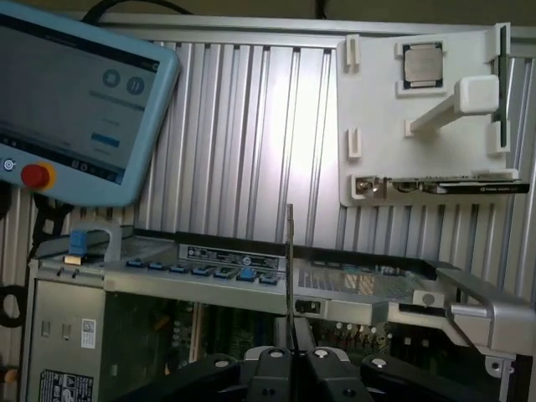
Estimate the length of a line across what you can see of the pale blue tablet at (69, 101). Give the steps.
Actual size ~ 22.6 cm
Endpoints: (43, 194), (92, 26)
Apparent size = sqrt((92 - 43)**2 + (194 - 26)**2) = 175 px
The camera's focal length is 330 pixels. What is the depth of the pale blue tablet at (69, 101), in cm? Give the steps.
Distance = focal length * actual size / apparent size = 330 * 22.6 / 175 = 42.6 cm
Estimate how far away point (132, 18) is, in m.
0.449
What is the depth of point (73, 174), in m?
0.422
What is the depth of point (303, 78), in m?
0.426
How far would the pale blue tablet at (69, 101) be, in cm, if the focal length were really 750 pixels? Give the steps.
Distance = focal length * actual size / apparent size = 750 * 22.6 / 175 = 96.9 cm
